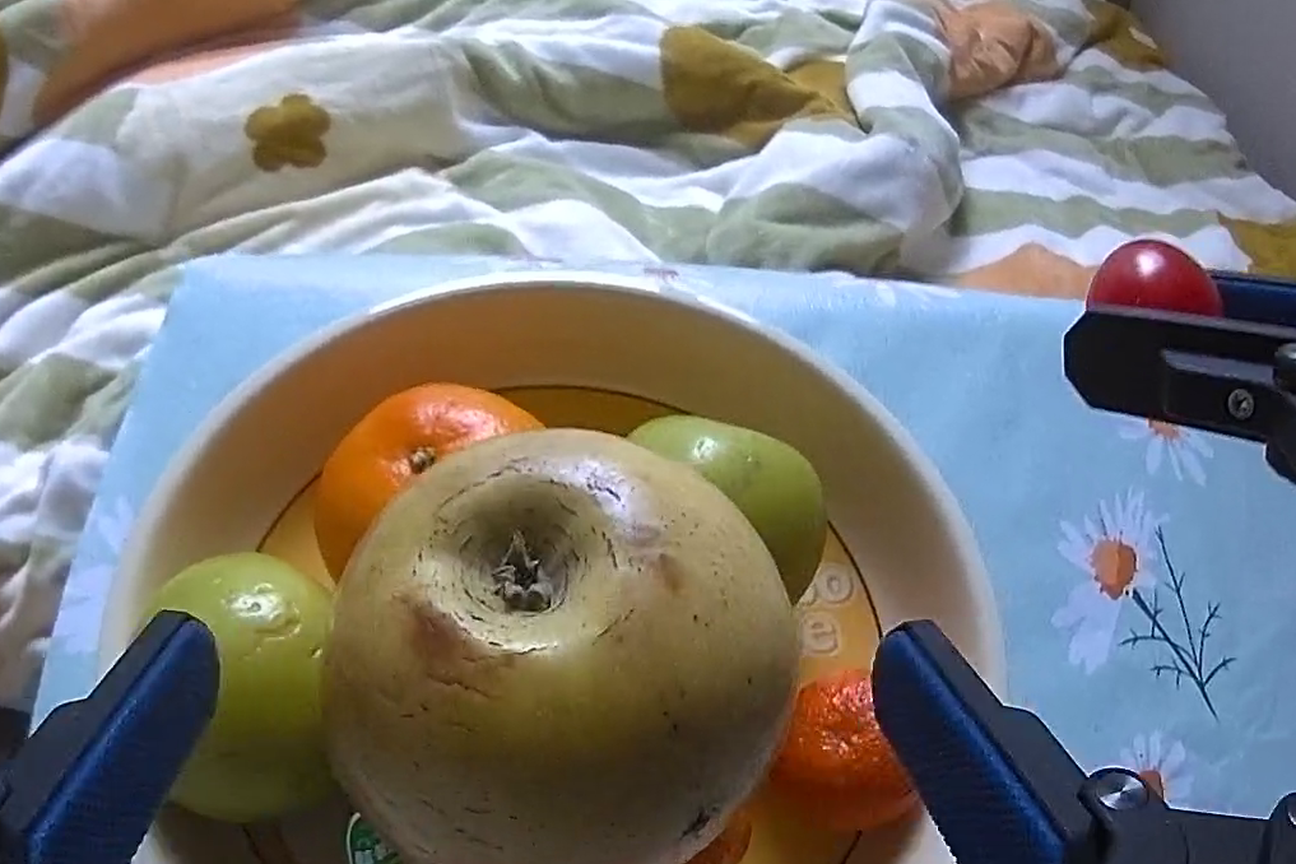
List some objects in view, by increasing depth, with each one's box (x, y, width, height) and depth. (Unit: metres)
1. orange cherry tomato: [768, 670, 152, 161], 0.136 m
2. orange cherry tomato: [313, 382, 230, 197], 0.159 m

